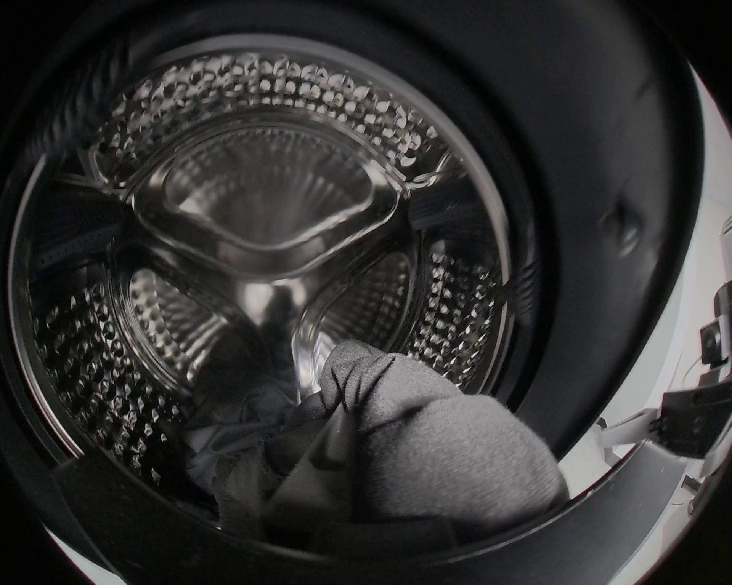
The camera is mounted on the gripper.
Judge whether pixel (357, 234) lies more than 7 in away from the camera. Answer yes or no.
yes
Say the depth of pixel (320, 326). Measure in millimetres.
about 287 mm
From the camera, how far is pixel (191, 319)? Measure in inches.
about 8.7 in
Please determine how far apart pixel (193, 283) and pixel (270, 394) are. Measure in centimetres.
about 17.2 cm
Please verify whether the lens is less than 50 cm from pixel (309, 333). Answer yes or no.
yes
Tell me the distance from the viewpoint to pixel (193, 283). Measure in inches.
about 8.0 in
